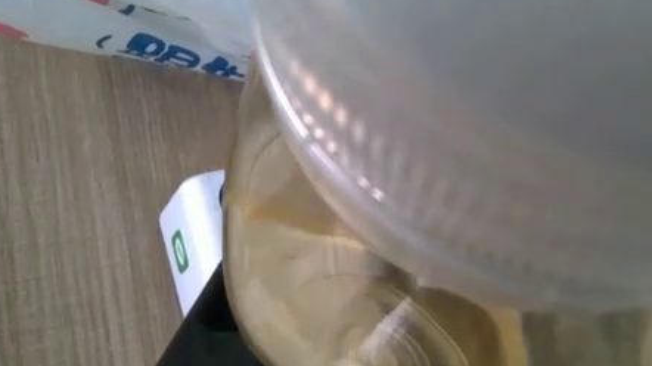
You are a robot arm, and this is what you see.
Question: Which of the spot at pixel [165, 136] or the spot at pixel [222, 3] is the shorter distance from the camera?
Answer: spot at pixel [222, 3]

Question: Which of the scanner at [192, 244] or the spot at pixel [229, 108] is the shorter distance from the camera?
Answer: scanner at [192, 244]

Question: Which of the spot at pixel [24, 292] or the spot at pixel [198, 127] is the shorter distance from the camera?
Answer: spot at pixel [24, 292]

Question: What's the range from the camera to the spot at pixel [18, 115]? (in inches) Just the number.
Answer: 9.2

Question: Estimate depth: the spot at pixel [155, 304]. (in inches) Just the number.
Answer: 8.8

